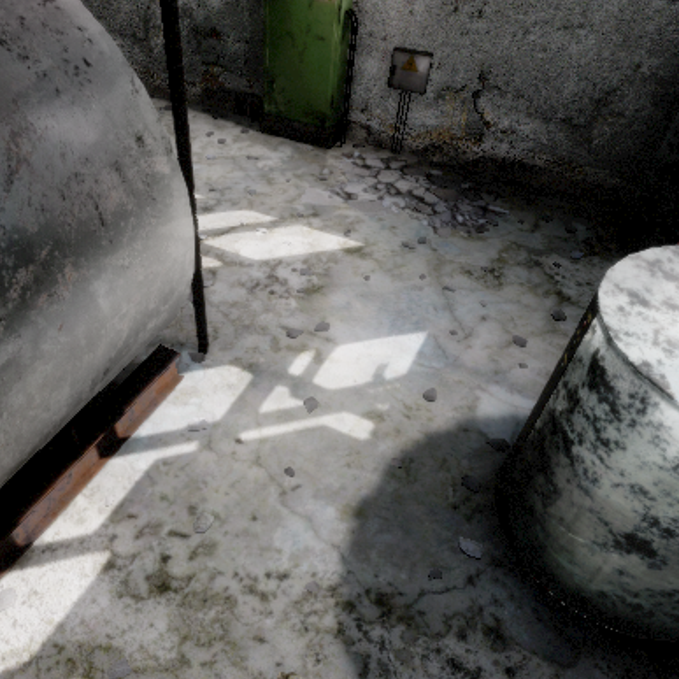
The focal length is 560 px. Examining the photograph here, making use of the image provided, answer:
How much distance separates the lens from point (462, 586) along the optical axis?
4491 millimetres

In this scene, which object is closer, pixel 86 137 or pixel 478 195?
pixel 86 137

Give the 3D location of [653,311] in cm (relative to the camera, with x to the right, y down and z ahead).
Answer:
(191, -15, 378)

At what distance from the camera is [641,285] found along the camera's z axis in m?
3.99

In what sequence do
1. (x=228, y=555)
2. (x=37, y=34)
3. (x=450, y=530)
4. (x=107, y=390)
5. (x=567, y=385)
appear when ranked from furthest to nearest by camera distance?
(x=107, y=390) > (x=450, y=530) > (x=228, y=555) > (x=567, y=385) > (x=37, y=34)

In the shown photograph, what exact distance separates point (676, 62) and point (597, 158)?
143 cm

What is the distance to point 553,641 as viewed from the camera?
4266 millimetres

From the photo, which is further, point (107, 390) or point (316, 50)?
point (316, 50)

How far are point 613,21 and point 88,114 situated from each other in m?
7.47

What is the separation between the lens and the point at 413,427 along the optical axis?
568 centimetres

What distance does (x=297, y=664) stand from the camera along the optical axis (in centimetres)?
388

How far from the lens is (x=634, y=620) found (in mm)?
4227

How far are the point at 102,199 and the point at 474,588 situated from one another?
158 inches

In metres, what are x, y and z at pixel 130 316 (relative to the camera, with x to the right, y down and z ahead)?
(-1.58, -0.16, 4.06)

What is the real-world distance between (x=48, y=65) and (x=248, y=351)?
3495 mm

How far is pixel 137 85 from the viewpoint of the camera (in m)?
3.83

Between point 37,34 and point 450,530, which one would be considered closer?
point 37,34

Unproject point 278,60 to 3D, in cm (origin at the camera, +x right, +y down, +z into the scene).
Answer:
(-109, -460, 970)

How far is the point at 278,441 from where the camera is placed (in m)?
5.36

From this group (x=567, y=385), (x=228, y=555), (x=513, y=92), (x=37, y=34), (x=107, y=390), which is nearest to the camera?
(x=37, y=34)

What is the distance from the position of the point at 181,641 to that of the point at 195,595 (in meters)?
0.35

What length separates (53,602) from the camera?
395 cm

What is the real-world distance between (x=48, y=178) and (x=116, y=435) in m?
2.71
